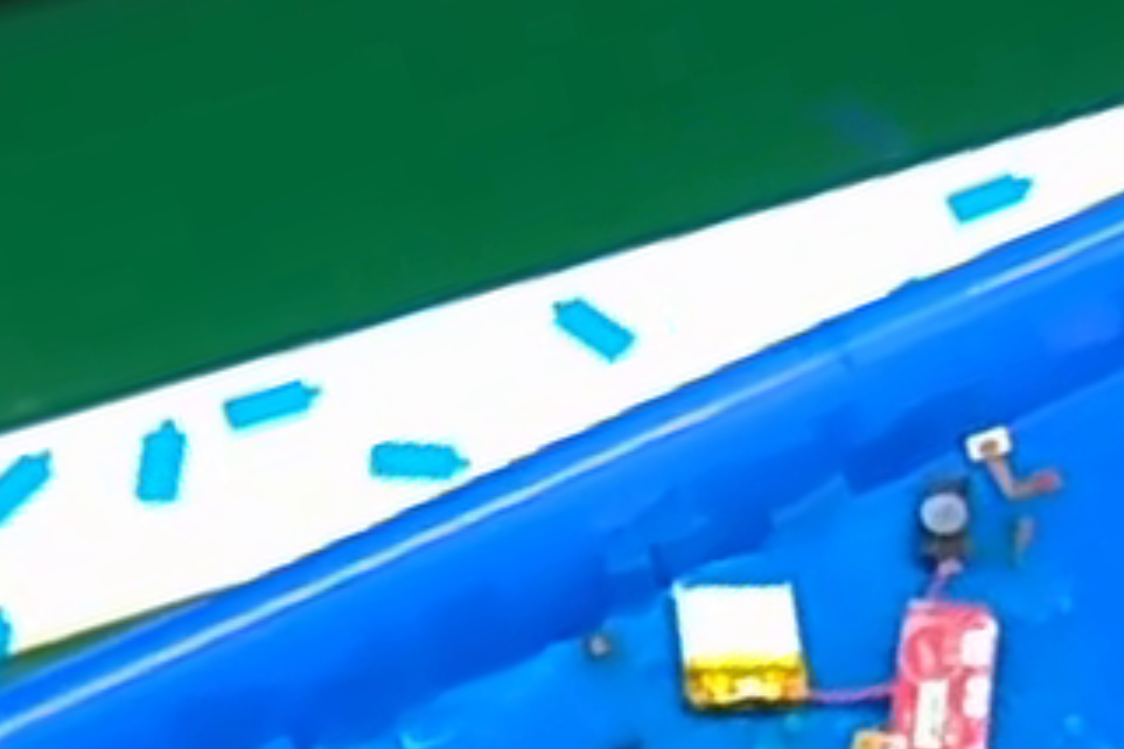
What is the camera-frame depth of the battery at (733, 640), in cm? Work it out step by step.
Edges: (675, 649), (806, 650)
Actual span across the line of sight ≈ 2.1 cm
Apparent span = √((806 − 675)² + (650 − 649)²) = 131 px
Focal length ≈ 2350 px
Depth = focal length × actual span / apparent span = 2350 × 2.1 / 131 = 37.7 cm
